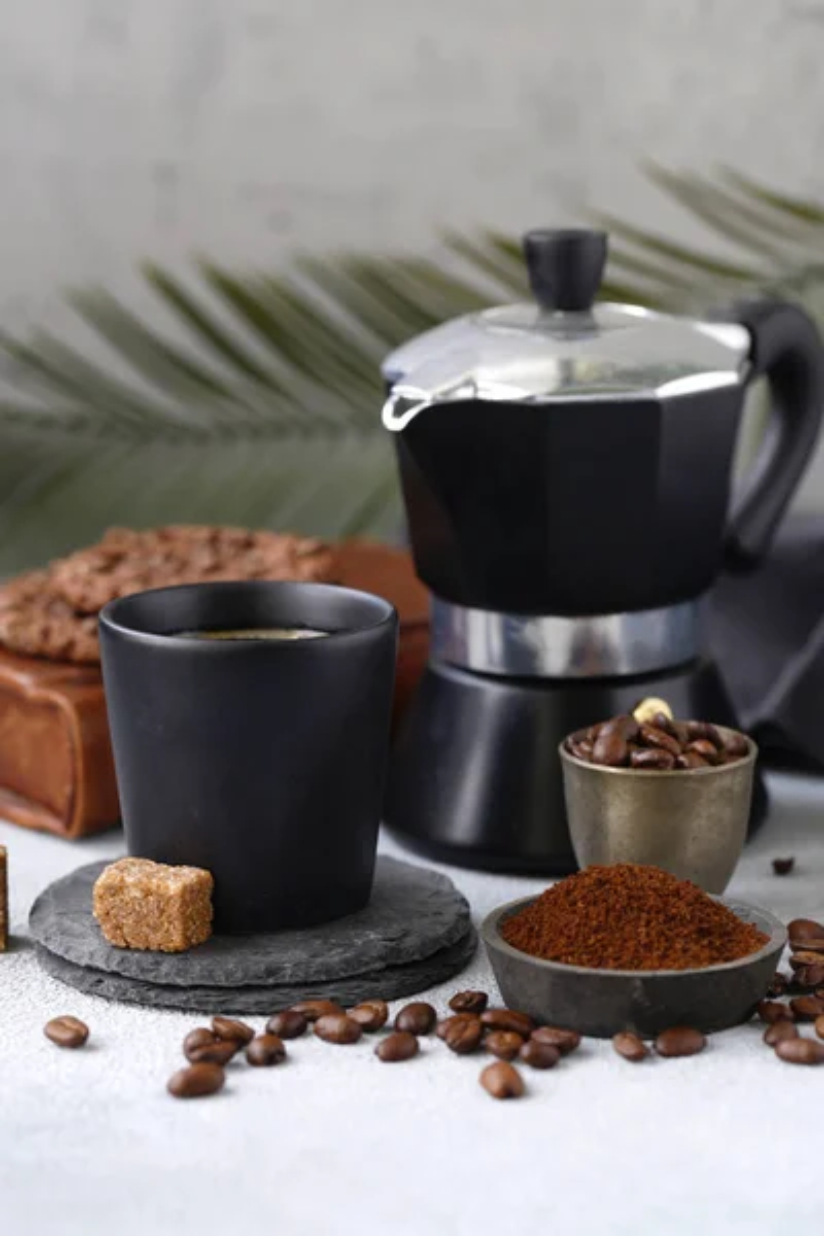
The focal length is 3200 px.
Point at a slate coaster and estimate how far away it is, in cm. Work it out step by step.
Location: (264, 996)
Endpoints: (46, 971), (470, 958)
Apparent size = √((470 − 46)² + (971 − 958)²) = 424 px
Physical size ≈ 9.6 cm
Distance from the camera = focal length × physical size / apparent size = 3200 × 9.6 / 424 = 72.5 cm
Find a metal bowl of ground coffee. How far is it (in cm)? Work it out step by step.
Location: (639, 977)
Endpoints: (487, 950), (777, 963)
Apparent size = √((777 − 487)² + (963 − 950)²) = 290 px
Physical size ≈ 6.4 cm
Distance from the camera = focal length × physical size / apparent size = 3200 × 6.4 / 290 = 70.6 cm
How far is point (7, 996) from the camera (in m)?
0.73
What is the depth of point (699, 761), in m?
0.76
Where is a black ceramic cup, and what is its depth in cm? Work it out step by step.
Location: (254, 742)
Endpoints: (209, 586), (303, 923)
Apparent size = √((303 − 209)² + (923 − 586)²) = 350 px
Physical size ≈ 8.1 cm
Distance from the camera = focal length × physical size / apparent size = 3200 × 8.1 / 350 = 74.1 cm
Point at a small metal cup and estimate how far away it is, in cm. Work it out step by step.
Location: (662, 816)
Endpoints: (567, 808), (746, 825)
Apparent size = √((746 − 567)² + (825 − 808)²) = 180 px
Physical size ≈ 4.3 cm
Distance from the camera = focal length × physical size / apparent size = 3200 × 4.3 / 180 = 76.4 cm
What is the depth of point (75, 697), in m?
0.84
